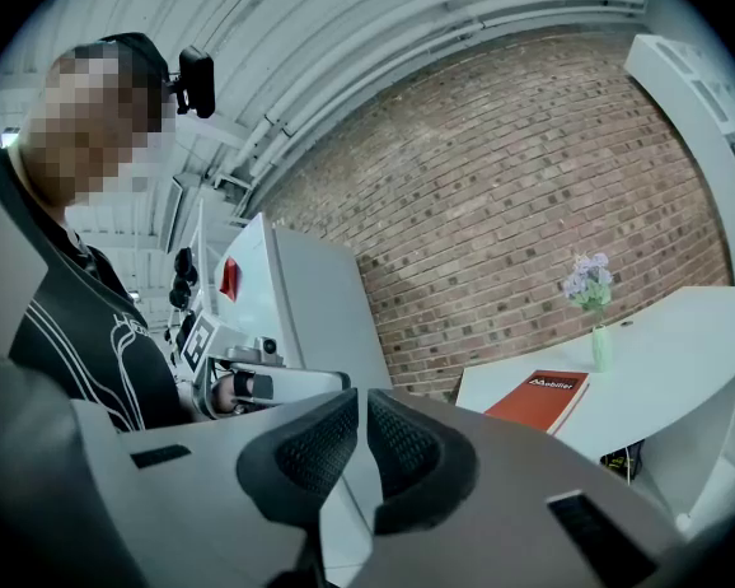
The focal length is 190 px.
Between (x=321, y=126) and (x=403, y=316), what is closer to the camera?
(x=403, y=316)

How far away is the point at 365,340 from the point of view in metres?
0.93

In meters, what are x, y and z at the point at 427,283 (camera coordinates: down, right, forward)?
(-0.056, 0.313, 0.971)

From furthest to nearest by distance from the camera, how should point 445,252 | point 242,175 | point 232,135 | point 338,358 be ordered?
point 242,175
point 232,135
point 445,252
point 338,358

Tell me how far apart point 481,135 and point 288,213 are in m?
1.53

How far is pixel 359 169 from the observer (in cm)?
115.7

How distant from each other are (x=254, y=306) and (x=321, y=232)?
0.88 meters

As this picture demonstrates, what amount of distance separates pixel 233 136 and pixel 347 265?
60.76 inches

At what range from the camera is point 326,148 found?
51.44 inches

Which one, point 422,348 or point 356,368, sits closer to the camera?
point 356,368

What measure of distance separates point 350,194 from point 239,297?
3.122 feet

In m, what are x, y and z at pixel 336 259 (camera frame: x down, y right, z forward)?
(-0.174, -0.155, 0.932)

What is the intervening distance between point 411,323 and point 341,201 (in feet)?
3.04

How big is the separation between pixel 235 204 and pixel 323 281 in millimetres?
1823

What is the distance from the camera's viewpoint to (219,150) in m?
1.27

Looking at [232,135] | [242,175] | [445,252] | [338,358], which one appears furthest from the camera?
[242,175]

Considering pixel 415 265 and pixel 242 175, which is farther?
pixel 242 175

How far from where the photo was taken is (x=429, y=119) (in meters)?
0.90

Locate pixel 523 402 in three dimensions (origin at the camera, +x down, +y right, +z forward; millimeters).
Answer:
(282, 407, 384)

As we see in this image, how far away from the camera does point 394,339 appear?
1.07 m

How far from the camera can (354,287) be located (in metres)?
1.00

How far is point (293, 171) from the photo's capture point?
4.977ft

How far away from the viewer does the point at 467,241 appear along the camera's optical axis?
0.86 m
